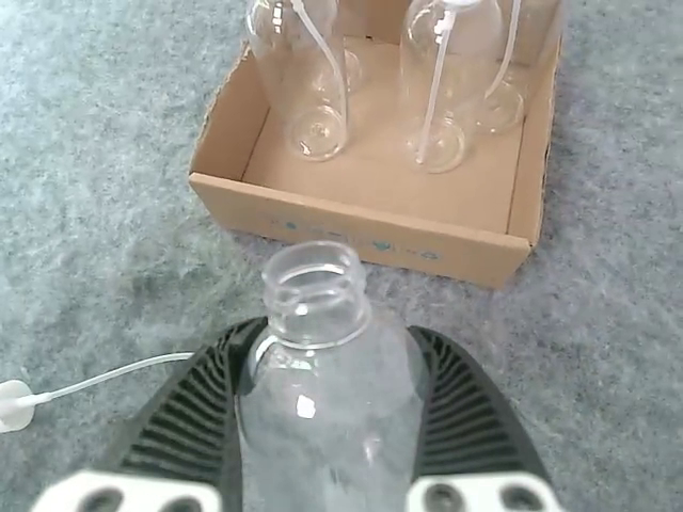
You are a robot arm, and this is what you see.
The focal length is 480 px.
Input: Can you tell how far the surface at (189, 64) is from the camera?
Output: 327mm
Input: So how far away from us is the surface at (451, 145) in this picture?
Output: 282mm
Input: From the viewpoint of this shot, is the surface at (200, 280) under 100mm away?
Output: no
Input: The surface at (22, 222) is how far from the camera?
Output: 287mm
